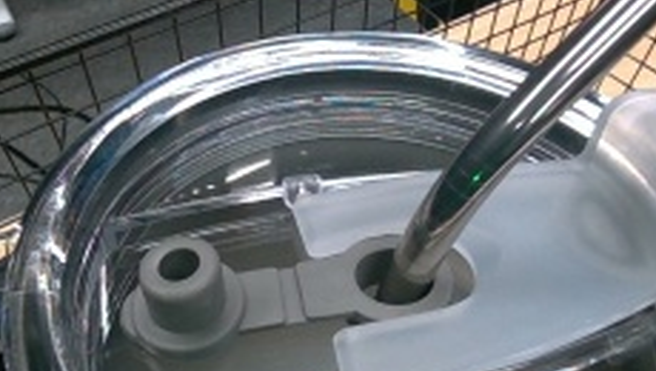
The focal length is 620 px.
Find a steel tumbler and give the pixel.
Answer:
(389, 335)

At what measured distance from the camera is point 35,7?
1.556 meters

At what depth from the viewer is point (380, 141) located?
142 mm

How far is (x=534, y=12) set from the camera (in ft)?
1.499

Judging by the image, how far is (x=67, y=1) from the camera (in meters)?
1.572

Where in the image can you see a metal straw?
(560, 64)

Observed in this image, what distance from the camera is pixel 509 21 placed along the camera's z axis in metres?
0.448
